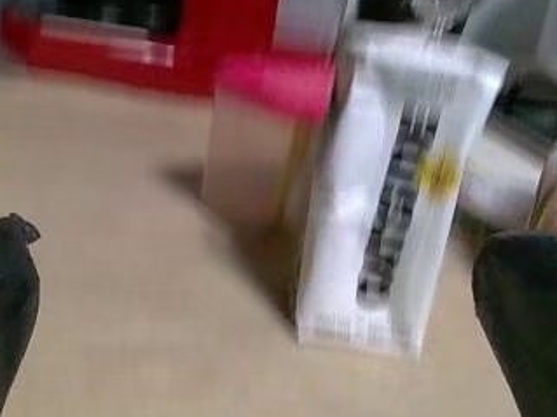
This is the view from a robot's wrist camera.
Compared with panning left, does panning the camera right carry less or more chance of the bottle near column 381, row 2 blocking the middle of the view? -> more
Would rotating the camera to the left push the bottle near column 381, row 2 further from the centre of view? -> yes
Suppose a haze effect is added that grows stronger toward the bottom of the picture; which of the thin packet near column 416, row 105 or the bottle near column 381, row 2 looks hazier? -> the thin packet
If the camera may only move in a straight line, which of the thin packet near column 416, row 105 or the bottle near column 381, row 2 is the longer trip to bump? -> the bottle
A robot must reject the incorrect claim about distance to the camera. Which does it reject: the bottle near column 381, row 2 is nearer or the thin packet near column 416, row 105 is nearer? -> the bottle is nearer
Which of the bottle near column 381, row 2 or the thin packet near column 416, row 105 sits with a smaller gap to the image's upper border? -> the bottle
